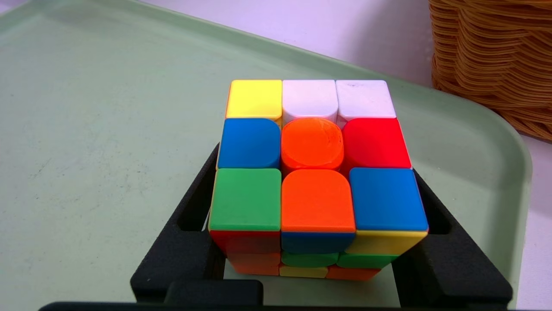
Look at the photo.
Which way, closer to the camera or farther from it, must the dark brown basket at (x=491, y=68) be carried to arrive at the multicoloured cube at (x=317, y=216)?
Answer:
closer
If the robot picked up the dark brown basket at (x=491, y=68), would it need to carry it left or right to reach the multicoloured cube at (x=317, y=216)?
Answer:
left
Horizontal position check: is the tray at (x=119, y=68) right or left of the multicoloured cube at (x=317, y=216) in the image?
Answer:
left
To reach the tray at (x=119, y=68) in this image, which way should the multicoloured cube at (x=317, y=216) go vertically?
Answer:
up
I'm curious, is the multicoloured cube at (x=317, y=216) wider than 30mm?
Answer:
yes
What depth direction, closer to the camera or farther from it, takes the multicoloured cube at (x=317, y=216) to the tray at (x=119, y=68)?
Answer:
farther
